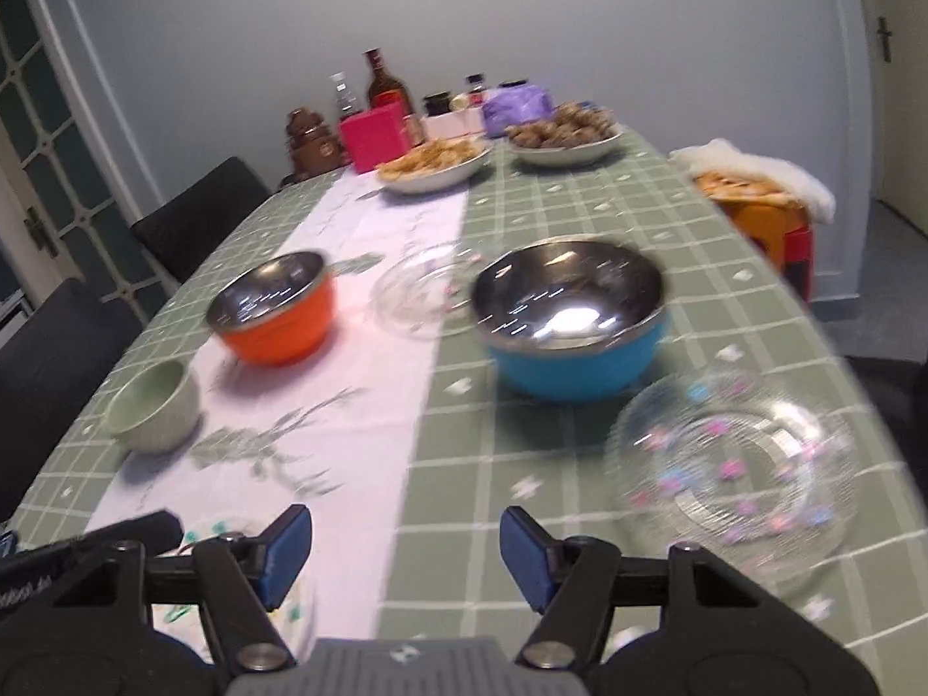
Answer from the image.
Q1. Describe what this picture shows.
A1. A robot gripper faces a long table with a green and white patterned cover, set with bowls and plates, with dishes of food, bottles and boxes at the far end.

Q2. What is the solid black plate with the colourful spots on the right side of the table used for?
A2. The plate with colourful spots on the right is clear, not solid black, and it is empty.

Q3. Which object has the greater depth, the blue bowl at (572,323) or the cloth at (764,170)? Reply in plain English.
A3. The cloth lies farther out.

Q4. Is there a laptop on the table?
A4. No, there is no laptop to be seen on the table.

